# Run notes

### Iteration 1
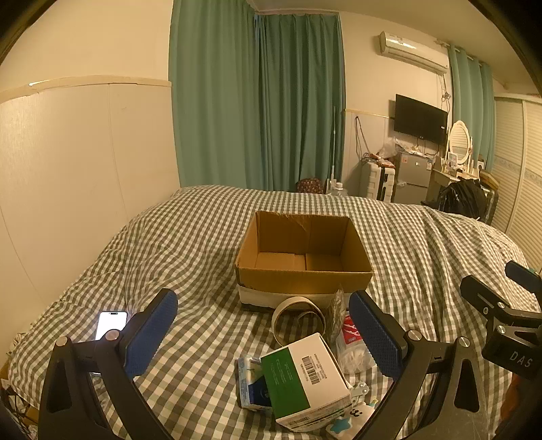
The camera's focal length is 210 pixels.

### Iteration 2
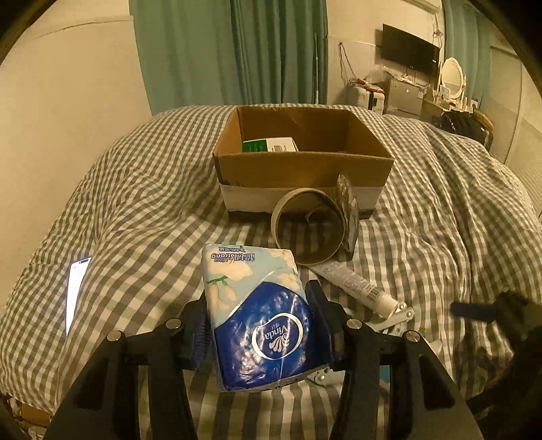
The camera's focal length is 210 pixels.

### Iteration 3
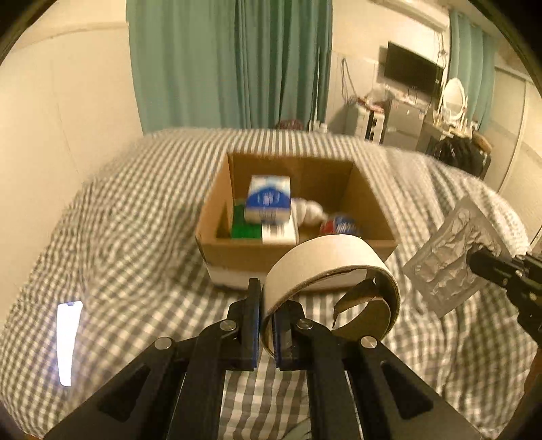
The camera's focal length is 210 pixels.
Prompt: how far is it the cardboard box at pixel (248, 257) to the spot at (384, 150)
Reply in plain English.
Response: distance from the cardboard box at pixel (248, 257) to the spot at (384, 150) is roughly 0.578 metres

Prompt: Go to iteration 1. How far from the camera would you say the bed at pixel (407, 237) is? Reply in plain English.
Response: The bed at pixel (407, 237) sits 0.488 metres from the camera.

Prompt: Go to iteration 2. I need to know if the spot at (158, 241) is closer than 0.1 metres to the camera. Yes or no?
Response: No

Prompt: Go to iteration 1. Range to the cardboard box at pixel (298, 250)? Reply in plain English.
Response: Seen from the camera, the cardboard box at pixel (298, 250) lies at a depth of 0.476 metres.

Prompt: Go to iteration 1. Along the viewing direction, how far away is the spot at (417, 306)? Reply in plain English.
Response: Looking through the camera, the spot at (417, 306) is about 0.305 metres away.

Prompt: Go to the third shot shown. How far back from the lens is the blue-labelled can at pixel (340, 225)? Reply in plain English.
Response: As far as I can tell, the blue-labelled can at pixel (340, 225) is 0.266 metres from the camera.

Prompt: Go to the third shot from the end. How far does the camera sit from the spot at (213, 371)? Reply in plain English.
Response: The estimated depth of the spot at (213, 371) from the camera is 0.200 metres.

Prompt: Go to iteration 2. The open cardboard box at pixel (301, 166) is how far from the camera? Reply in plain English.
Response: The camera is separated from the open cardboard box at pixel (301, 166) by 0.212 metres.

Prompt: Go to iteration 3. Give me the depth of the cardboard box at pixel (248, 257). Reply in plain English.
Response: The z-distance from the camera to the cardboard box at pixel (248, 257) is 0.195 metres.

